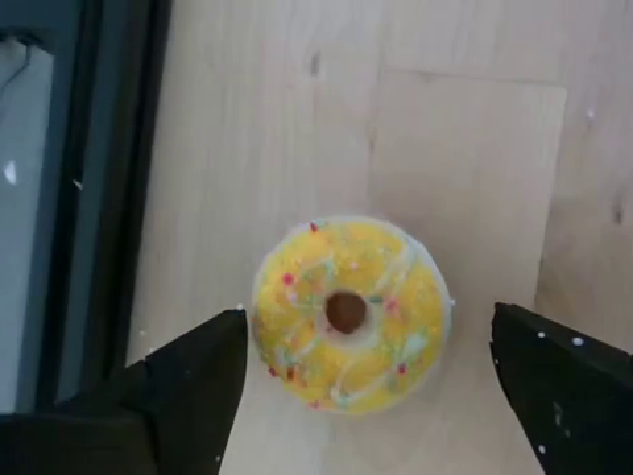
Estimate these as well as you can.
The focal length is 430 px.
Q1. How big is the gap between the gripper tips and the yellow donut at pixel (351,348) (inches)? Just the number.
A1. 0.4

